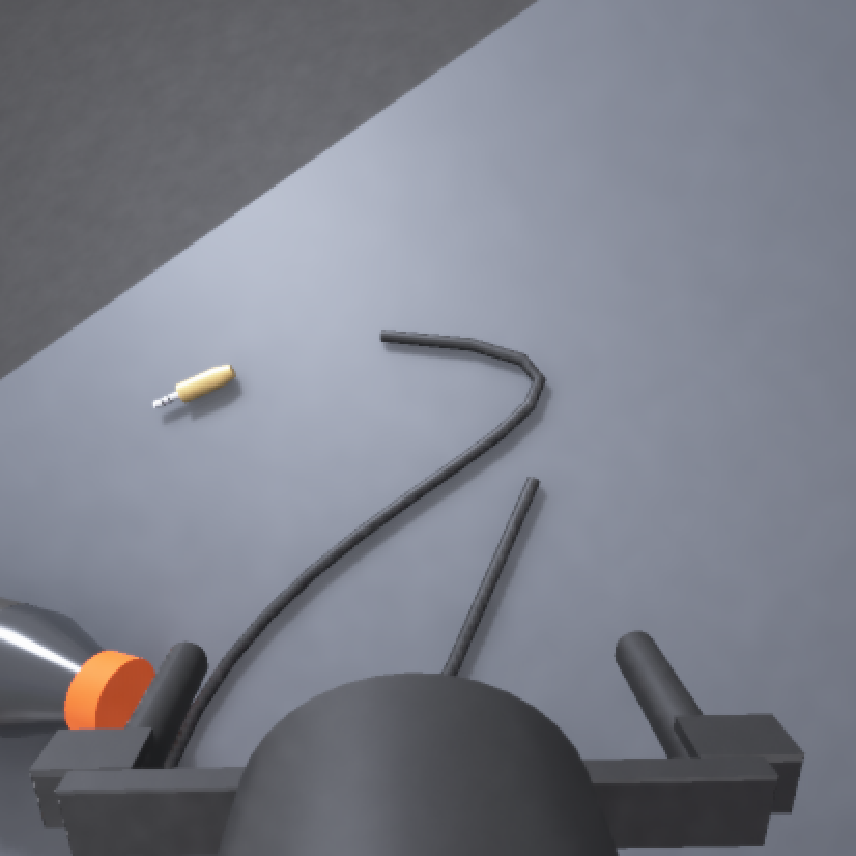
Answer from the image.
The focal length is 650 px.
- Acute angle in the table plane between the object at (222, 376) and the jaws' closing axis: 17 deg
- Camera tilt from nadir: 30 deg
